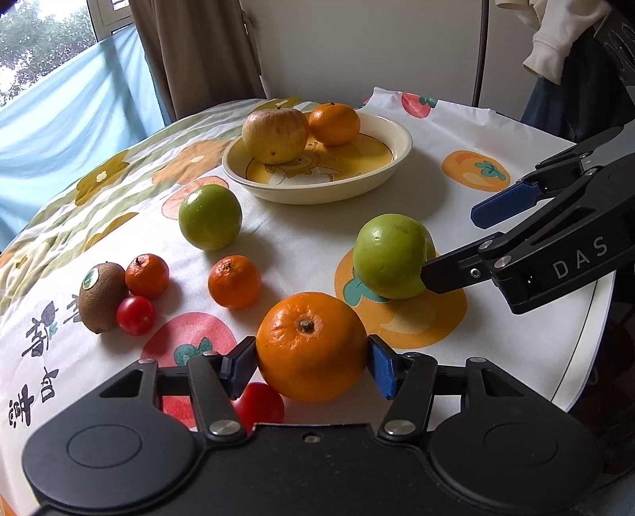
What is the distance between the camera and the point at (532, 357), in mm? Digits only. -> 144
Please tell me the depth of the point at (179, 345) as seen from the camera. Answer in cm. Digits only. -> 18.6
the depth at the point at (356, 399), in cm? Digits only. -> 15.0
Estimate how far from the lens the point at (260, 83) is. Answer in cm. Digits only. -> 127.5
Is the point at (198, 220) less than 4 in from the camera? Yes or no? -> No
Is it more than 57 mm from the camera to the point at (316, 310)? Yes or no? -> Yes
